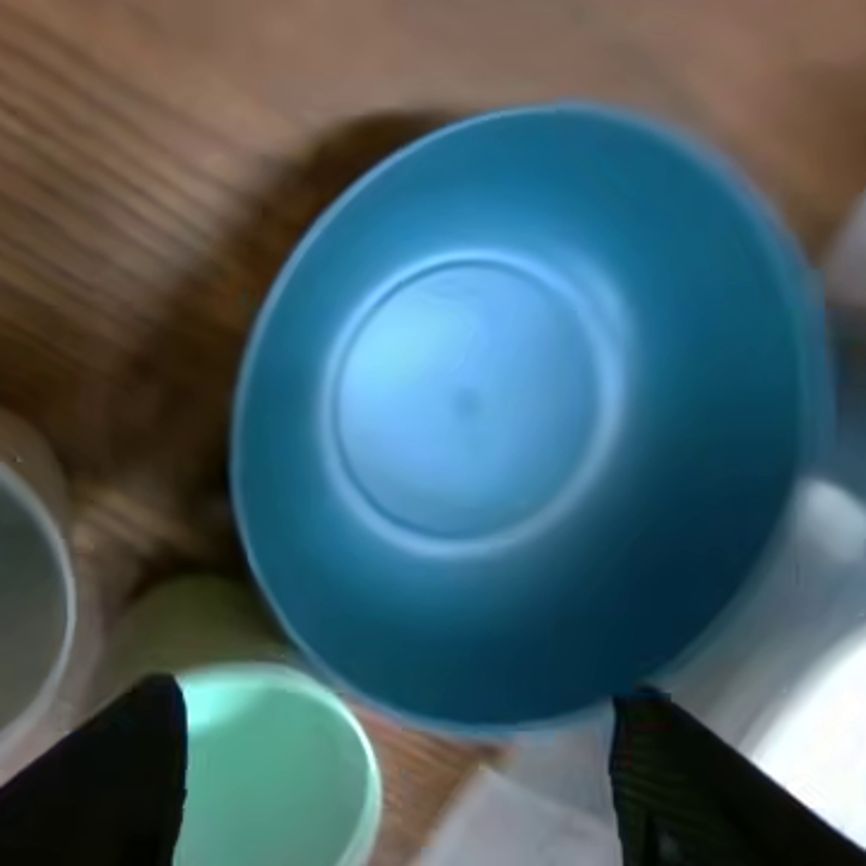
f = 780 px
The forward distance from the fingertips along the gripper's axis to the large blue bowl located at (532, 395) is 17 centimeters.
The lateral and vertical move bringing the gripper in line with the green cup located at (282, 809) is 3 centimeters left and 11 centimeters down.
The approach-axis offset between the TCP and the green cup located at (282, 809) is 8 centimeters.
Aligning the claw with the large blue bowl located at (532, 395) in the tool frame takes 4 centimeters right and 3 centimeters down.
